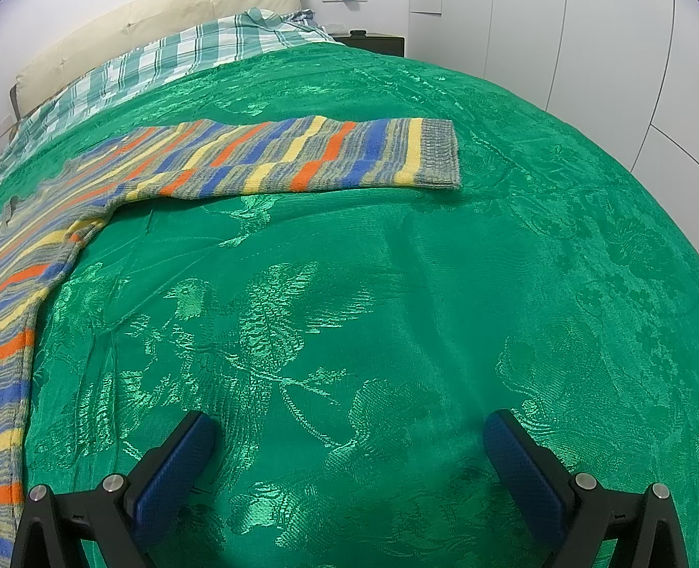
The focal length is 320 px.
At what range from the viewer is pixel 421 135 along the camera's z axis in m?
0.200

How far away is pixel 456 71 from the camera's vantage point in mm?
325

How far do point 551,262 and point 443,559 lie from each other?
0.129m

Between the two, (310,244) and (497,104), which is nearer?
(310,244)

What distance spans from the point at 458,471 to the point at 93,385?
0.456 feet

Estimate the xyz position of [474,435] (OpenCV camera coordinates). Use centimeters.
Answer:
(3.9, 4.6, 8.4)

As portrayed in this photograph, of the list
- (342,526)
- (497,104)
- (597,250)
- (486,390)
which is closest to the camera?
(342,526)

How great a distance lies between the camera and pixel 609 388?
88 mm

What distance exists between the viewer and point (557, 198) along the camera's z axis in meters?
0.154

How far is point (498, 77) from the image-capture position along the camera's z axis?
0.995m

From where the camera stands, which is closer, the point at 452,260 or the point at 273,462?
the point at 273,462

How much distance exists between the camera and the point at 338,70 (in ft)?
1.145

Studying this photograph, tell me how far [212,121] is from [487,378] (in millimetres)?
307

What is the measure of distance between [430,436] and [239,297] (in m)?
0.086

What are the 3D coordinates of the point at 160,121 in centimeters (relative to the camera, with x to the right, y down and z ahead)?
(-23.2, -21.1, 30.5)

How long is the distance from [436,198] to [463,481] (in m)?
0.131

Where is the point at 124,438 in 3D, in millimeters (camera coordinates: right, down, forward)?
(-80, 52, 80)

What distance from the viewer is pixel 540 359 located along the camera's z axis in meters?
0.099

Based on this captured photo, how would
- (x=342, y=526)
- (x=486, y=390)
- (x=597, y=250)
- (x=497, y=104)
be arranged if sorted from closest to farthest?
(x=342, y=526)
(x=486, y=390)
(x=597, y=250)
(x=497, y=104)

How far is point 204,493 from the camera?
74mm

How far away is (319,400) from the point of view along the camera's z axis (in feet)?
0.303

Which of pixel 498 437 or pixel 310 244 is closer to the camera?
pixel 498 437
